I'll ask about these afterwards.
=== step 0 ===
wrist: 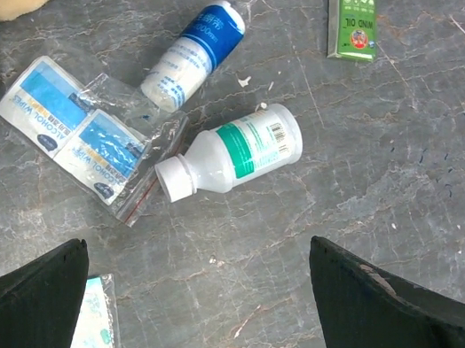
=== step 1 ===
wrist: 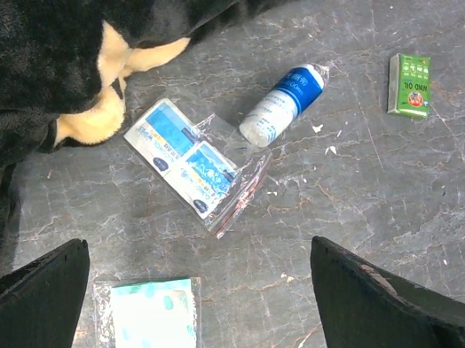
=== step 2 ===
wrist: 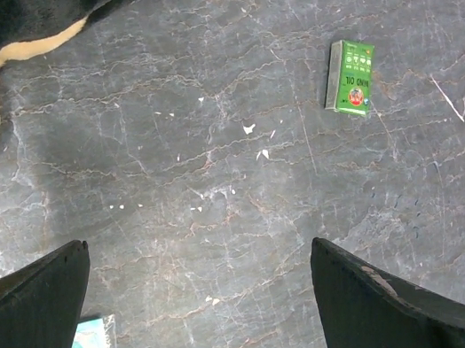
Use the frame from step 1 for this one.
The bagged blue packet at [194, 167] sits 13.0in from the camera.
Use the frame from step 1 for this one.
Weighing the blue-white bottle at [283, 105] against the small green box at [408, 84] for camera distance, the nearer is the blue-white bottle.
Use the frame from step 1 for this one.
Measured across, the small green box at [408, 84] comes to 1.5in.
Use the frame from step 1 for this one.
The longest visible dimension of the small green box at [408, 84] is 2.3in.
